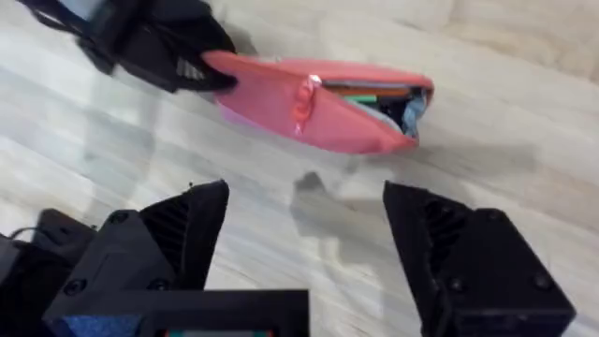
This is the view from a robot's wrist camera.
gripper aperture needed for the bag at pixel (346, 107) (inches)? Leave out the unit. 3.2
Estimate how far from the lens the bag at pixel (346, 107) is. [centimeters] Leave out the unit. 29.8
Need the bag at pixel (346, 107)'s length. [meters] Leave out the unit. 0.217
